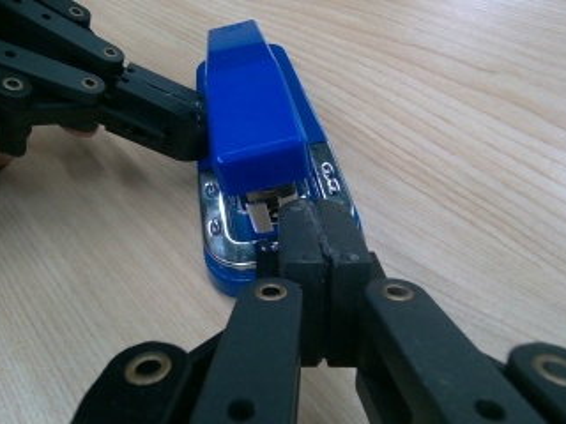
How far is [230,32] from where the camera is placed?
15.8 cm

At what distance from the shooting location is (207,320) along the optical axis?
133 mm

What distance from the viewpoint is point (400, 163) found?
162mm

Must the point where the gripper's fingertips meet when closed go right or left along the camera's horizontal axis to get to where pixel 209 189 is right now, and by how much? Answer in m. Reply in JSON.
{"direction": "left", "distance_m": 0.036}

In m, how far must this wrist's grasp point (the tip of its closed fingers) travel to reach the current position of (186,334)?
0.058

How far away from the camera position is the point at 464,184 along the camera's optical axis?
152 mm

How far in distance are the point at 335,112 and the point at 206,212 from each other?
84 millimetres

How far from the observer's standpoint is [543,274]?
0.418 feet

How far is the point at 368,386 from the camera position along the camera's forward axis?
0.072 m

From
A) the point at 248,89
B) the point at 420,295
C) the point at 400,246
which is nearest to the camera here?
the point at 420,295

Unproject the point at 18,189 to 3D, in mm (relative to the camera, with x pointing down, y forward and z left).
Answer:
(-11, 183, 127)

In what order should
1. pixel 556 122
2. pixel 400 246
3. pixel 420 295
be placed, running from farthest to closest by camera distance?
pixel 556 122, pixel 400 246, pixel 420 295

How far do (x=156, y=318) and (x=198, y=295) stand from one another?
0.054ft

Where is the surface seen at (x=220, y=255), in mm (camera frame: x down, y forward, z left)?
(15, 130, 21)

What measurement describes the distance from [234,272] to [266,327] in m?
0.070

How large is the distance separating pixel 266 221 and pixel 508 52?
17.2 cm

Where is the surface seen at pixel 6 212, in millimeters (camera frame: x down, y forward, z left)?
(0, 175, 127)

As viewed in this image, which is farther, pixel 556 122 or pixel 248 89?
pixel 556 122

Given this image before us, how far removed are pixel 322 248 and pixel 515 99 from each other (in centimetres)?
14.7

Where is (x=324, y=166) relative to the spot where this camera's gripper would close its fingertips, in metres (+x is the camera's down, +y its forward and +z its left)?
(-0.024, 0.034, -0.008)

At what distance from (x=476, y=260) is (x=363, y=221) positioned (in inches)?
1.63

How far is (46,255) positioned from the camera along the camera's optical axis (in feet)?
0.519

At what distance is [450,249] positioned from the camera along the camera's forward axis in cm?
13.7

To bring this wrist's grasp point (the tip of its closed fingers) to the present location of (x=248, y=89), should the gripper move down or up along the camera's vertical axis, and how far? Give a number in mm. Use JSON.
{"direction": "up", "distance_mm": 43}

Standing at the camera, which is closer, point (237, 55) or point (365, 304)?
point (365, 304)

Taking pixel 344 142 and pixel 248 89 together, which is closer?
pixel 248 89

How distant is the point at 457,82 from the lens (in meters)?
0.186
